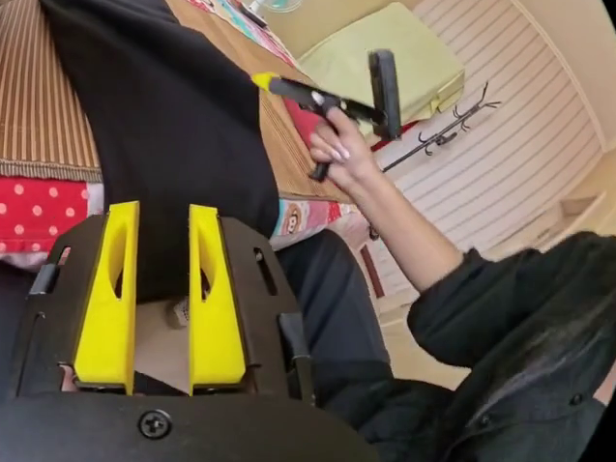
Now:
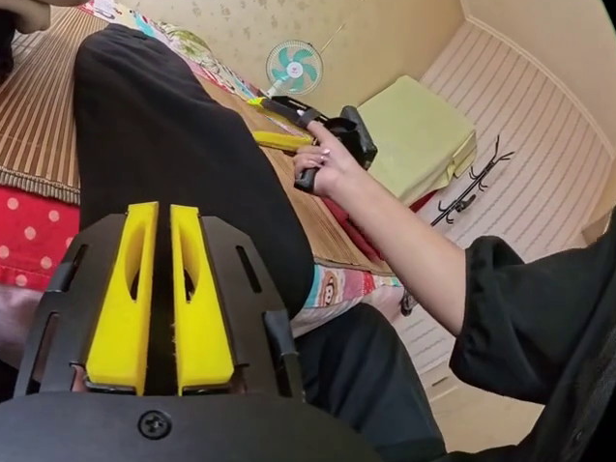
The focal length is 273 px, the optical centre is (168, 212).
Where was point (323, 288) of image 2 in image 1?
[287, 219]
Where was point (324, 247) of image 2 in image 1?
[290, 180]
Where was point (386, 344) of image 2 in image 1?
[342, 267]
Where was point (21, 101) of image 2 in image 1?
[2, 78]
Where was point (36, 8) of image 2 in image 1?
out of view
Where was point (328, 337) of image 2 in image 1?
[293, 257]
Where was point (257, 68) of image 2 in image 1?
out of view
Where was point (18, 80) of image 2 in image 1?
out of view
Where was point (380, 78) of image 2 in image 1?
[370, 1]
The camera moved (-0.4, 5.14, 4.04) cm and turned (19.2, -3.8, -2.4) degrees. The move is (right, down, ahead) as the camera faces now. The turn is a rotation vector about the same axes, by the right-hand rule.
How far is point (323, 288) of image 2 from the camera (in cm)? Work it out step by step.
In image 1: (287, 219)
Lens distortion: too large to triangulate
Depth by eye ≈ 38.8 cm
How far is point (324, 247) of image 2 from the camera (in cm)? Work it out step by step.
In image 1: (290, 180)
Lens distortion: too large to triangulate
Depth by eye ≈ 43.7 cm
